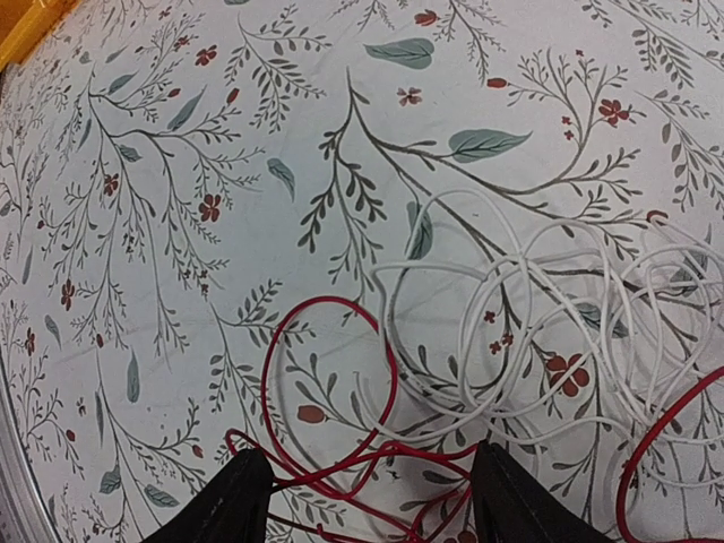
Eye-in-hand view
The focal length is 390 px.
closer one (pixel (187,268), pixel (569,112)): pixel (569,112)
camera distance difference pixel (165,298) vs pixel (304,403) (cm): 2.7
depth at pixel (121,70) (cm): 22.1
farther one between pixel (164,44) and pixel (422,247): pixel (164,44)
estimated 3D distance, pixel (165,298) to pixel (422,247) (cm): 12.0
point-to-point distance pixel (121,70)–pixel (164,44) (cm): 4.4
